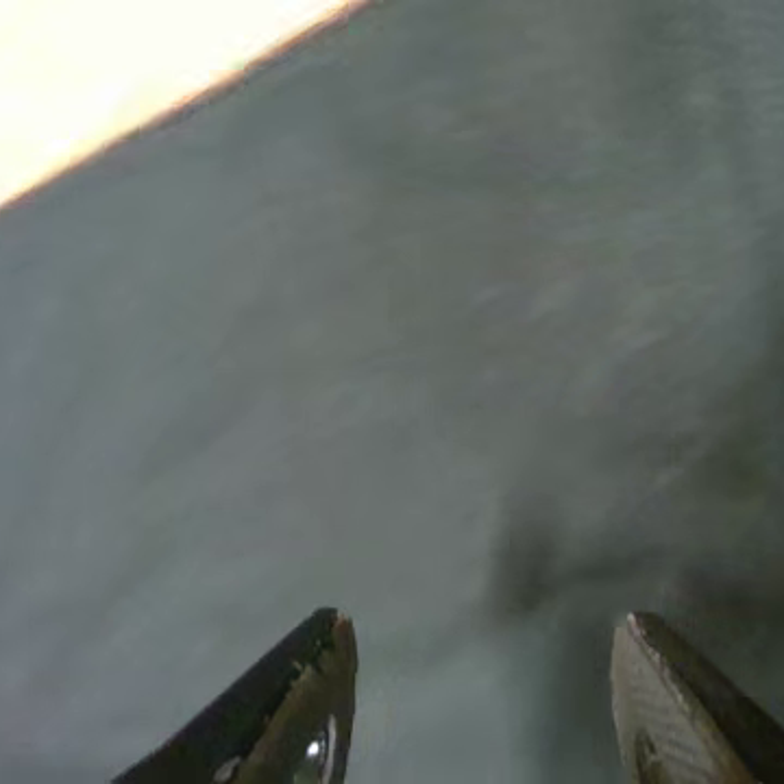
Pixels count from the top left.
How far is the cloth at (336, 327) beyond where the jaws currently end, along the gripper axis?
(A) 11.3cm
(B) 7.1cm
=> (B)
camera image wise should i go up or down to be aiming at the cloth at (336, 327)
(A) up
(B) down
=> (A)
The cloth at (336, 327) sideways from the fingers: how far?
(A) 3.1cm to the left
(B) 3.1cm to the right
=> (A)
